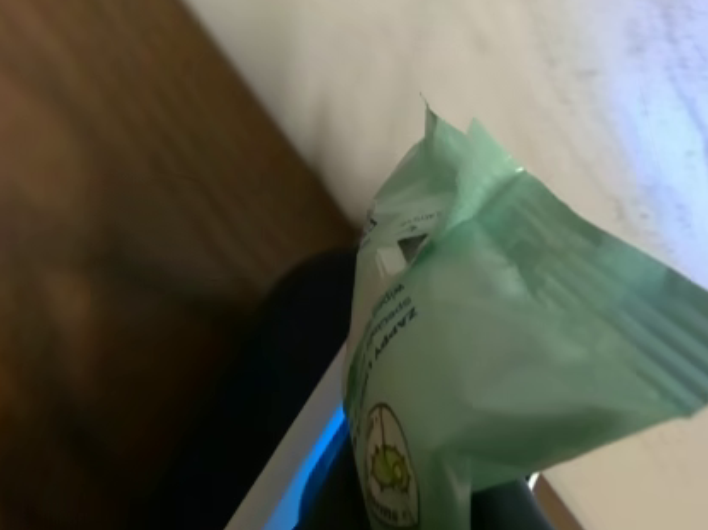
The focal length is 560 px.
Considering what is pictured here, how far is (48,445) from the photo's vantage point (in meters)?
0.152

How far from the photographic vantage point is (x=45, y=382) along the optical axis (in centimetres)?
15.4

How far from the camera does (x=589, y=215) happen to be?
0.645 feet

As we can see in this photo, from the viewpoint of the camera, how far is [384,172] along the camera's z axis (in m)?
0.227

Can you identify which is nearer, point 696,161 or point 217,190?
point 696,161

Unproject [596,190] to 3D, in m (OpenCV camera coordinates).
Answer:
(0.087, -0.027, 0.189)

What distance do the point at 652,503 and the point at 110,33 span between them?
34.6 centimetres

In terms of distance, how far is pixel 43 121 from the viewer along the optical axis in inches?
6.56

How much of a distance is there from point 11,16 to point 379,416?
16.5 centimetres

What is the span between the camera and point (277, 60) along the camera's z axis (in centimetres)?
21.2

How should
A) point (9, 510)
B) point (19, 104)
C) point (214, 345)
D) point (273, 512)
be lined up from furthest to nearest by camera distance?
point (214, 345) > point (19, 104) > point (9, 510) > point (273, 512)

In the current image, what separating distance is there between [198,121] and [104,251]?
61mm

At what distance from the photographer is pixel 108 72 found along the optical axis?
0.603ft

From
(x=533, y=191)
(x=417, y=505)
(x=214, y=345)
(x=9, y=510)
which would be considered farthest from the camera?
(x=214, y=345)

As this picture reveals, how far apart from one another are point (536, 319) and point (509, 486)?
0.068ft

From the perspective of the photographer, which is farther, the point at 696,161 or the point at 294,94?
the point at 294,94

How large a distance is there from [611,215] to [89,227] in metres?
0.172

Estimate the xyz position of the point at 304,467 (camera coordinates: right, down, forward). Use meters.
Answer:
(-0.010, 0.042, 0.117)

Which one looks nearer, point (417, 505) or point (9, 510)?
point (417, 505)

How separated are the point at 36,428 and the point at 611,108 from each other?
0.616 feet

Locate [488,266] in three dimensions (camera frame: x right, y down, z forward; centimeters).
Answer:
(2.0, 0.0, 7.8)

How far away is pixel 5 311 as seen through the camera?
15.1 cm

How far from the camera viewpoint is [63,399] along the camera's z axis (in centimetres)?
15.7
